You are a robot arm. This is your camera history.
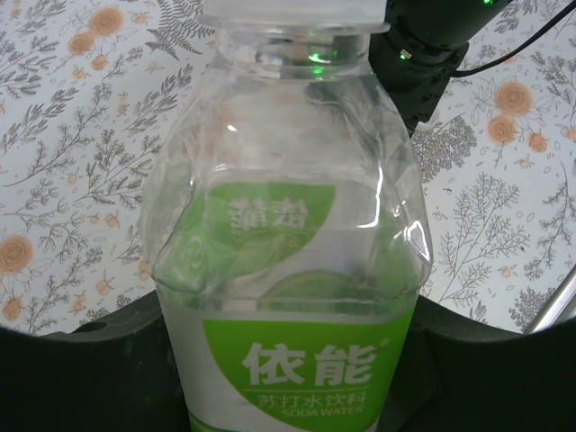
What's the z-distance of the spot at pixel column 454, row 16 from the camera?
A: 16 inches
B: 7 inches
B: 7 inches
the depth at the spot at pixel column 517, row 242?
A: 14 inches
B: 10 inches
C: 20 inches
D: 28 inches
A: 14 inches
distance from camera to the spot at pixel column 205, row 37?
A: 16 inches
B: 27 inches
A: 16 inches
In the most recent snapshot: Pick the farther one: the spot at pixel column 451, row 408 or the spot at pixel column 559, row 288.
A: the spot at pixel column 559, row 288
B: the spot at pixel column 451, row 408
A: the spot at pixel column 559, row 288
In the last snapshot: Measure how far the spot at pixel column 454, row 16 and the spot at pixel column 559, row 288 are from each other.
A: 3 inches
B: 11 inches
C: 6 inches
B: 11 inches
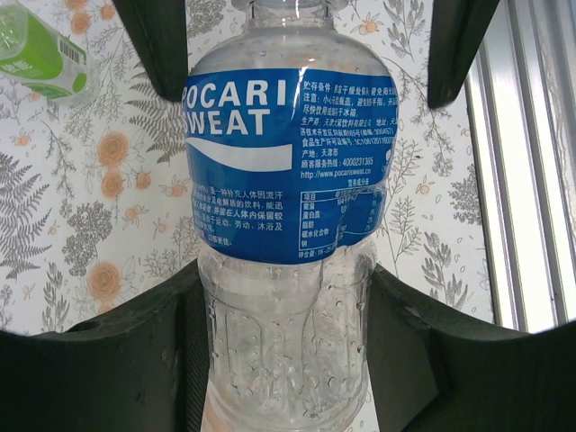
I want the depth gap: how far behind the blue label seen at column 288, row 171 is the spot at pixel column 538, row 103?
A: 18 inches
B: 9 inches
B: 9 inches
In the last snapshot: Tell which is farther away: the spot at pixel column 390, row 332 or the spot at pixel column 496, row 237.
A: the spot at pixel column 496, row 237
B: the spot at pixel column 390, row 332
A: the spot at pixel column 496, row 237
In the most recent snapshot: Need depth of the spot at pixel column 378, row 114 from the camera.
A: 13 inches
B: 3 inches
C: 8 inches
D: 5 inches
B: 3 inches
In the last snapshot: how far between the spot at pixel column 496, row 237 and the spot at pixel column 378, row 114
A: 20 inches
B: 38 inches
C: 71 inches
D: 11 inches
D: 11 inches
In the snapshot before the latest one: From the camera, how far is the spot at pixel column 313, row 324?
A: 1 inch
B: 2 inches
B: 2 inches
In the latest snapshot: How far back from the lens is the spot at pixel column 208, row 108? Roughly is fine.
3 inches.
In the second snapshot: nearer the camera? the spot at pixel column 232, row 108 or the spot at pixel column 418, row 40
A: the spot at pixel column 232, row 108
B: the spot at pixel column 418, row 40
A: the spot at pixel column 232, row 108
